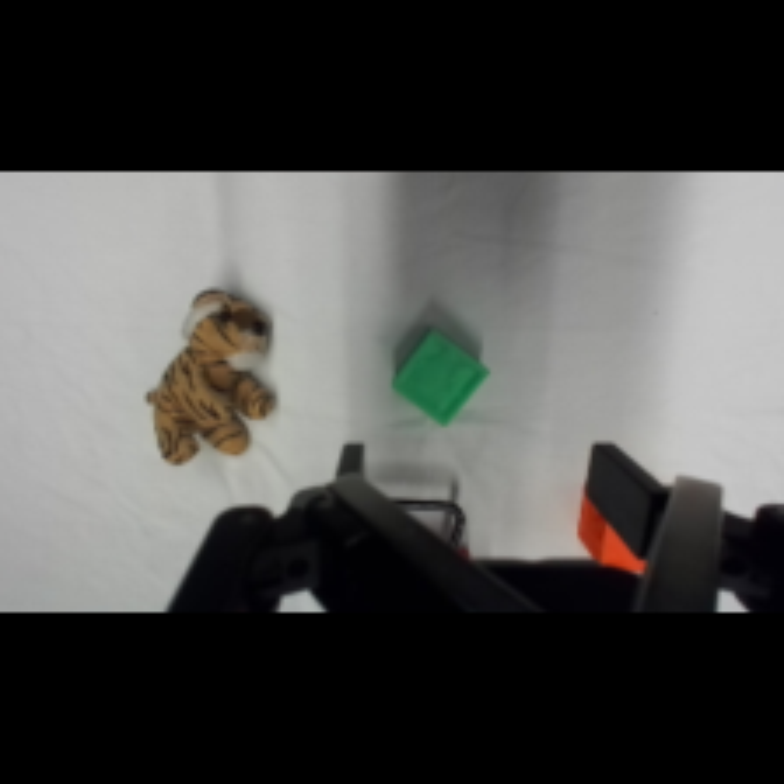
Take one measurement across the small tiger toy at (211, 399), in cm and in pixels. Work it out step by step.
True size ~ 13.9 cm
Endpoints: (181, 463), (257, 306)
Size in the image = sqrt((257 - 181)**2 + (463 - 306)**2) = 174 px
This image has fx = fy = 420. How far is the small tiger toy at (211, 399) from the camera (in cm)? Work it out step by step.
Distance = focal length * true size / size in the image = 420 * 13.9 / 174 = 33.6 cm
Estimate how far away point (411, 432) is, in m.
0.40
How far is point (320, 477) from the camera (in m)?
0.41
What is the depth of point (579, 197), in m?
0.35
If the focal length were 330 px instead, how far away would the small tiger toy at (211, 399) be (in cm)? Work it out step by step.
Distance = focal length * true size / size in the image = 330 * 13.9 / 174 = 26.4 cm
